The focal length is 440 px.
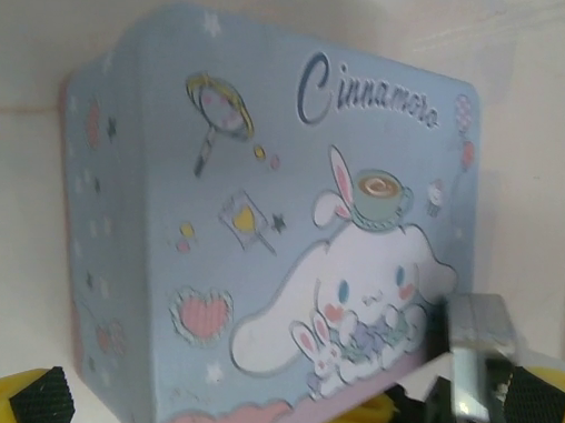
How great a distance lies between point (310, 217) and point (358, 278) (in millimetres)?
35

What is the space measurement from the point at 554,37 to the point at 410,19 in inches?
11.28

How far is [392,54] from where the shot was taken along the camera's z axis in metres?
0.289

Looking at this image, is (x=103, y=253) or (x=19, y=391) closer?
(x=19, y=391)

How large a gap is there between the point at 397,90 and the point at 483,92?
0.256 metres

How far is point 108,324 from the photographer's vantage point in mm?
130

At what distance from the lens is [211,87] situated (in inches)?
4.45

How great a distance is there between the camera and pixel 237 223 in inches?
4.73

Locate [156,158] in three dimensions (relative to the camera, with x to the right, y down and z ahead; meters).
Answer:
(-0.030, -0.013, 0.104)

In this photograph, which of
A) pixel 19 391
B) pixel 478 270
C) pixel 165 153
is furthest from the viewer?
pixel 478 270

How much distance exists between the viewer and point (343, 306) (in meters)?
0.153

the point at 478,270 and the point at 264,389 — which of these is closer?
the point at 264,389

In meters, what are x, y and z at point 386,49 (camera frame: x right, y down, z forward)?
(0.067, -0.104, 0.284)

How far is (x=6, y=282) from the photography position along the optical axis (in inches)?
5.86

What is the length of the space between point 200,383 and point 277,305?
0.104 feet

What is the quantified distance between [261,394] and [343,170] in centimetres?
7.6

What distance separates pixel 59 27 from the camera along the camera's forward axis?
0.513ft

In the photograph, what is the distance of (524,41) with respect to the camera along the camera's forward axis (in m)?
0.431

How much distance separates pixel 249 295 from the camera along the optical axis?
125 mm

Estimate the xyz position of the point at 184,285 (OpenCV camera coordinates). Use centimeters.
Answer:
(-2.5, 1.9, 11.0)

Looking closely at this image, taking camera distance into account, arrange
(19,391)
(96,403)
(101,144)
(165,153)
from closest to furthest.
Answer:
(19,391)
(165,153)
(101,144)
(96,403)

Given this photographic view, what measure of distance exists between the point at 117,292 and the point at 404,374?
0.125 m

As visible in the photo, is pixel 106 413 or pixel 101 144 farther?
pixel 106 413
